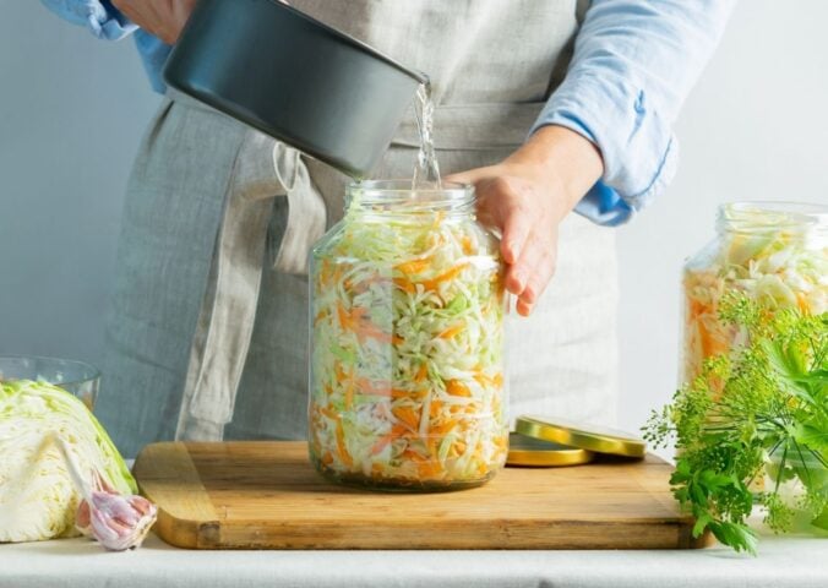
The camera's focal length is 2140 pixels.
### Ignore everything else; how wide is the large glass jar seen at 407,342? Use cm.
roughly 14.0 cm

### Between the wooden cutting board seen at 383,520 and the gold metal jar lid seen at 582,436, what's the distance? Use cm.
I get 26.4 cm.

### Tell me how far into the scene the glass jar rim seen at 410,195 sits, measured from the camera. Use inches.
62.0 in, roughly.

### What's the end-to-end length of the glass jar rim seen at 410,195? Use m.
It's about 0.094 m long.

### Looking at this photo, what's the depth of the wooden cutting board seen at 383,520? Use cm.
Maybe 150.0 cm.

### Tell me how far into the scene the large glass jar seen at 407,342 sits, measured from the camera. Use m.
1.546 m from the camera.

